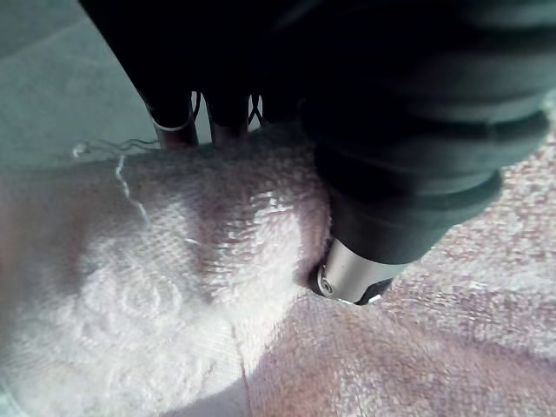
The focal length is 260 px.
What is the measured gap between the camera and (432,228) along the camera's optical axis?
0.225 feet

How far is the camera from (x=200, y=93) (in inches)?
4.26

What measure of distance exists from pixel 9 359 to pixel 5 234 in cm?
6.5

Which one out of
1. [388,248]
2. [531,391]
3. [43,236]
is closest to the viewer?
[388,248]

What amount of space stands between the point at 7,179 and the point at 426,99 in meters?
0.196

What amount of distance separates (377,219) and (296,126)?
0.155 ft

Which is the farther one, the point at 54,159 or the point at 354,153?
the point at 54,159

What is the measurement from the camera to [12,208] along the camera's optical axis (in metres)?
0.137

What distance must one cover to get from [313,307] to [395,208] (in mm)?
63

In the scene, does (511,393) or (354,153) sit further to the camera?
(511,393)

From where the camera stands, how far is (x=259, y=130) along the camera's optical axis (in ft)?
0.369

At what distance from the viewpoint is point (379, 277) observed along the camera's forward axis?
0.256ft

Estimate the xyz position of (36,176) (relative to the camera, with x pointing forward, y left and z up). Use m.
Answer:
(0.137, 0.132, 0.021)

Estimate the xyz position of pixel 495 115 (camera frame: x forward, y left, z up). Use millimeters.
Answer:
(50, -40, 19)

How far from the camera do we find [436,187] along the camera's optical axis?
60 mm

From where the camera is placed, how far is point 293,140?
0.101 meters

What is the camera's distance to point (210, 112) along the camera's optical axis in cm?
11.7

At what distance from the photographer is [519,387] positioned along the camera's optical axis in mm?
108

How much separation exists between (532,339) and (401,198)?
0.334ft

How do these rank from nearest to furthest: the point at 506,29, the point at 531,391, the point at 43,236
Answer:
the point at 506,29
the point at 531,391
the point at 43,236

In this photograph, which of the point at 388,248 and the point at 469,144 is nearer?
the point at 469,144

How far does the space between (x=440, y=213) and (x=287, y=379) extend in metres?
0.101

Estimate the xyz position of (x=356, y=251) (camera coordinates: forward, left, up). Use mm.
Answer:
(76, -21, -10)
